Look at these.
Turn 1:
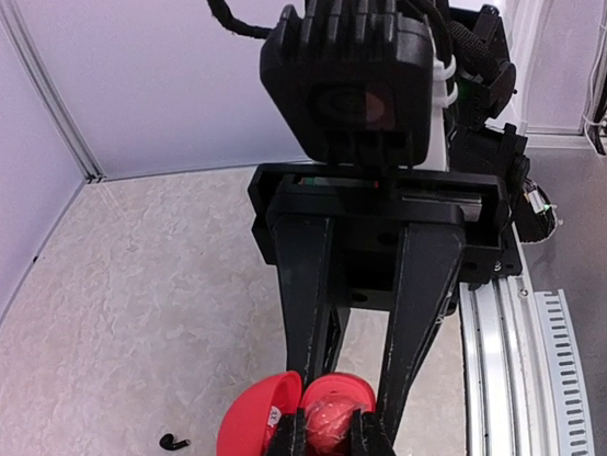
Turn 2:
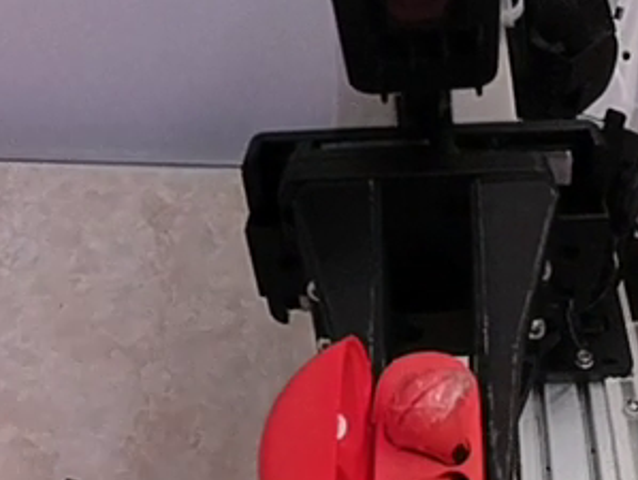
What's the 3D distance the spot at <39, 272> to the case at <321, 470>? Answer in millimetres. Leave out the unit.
525
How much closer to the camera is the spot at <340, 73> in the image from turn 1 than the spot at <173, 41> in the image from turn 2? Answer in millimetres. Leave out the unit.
630
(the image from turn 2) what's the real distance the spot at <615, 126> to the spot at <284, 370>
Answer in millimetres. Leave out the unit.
265
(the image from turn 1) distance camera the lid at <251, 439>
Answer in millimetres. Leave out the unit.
86
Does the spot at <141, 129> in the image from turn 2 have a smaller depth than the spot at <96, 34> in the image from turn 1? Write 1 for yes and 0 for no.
0
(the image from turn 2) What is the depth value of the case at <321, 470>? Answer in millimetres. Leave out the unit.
121
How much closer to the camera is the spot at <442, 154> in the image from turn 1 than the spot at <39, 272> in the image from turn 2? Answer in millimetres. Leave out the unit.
459
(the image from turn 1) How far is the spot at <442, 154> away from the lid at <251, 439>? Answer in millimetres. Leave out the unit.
113
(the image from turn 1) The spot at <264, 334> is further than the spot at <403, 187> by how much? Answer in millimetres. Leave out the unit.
285
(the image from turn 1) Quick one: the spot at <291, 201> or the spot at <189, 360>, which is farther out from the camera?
spot at <189, 360>
